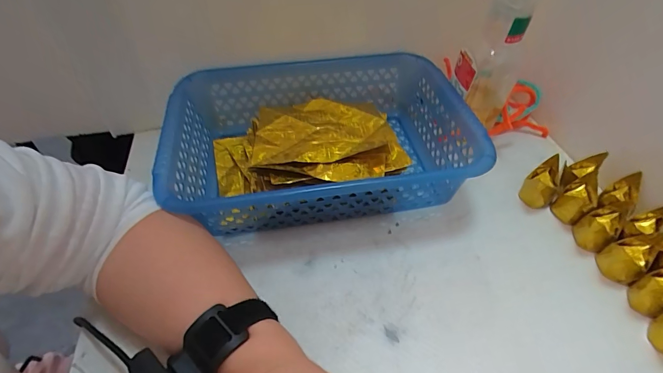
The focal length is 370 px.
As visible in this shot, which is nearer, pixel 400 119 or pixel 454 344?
pixel 454 344

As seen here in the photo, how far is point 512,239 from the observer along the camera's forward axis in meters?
0.39

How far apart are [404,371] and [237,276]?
0.516 feet

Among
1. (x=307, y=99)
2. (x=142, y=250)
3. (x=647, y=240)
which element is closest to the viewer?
(x=142, y=250)

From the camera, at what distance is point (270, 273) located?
0.36 meters

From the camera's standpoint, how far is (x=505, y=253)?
0.38 meters

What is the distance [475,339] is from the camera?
0.32 metres

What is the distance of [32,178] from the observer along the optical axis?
0.26 meters

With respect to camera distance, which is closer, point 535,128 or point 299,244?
point 299,244

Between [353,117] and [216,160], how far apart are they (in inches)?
7.11

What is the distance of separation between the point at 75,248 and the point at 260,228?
0.16 meters

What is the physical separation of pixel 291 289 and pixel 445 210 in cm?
19.1

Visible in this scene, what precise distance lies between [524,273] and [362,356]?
0.592ft

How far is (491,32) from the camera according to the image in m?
0.40

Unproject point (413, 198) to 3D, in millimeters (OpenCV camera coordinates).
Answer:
(86, 12, 382)

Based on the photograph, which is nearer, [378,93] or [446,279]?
[446,279]

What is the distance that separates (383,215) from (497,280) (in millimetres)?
130

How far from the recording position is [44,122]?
1.538ft

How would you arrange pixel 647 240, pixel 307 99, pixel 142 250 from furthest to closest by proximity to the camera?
pixel 307 99, pixel 647 240, pixel 142 250

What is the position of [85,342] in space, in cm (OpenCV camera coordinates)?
(-21.0, 13.2, 31.2)

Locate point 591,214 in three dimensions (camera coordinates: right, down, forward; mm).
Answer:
(269, 29, 379)

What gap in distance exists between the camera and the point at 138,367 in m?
0.26

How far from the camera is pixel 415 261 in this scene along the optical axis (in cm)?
37.1
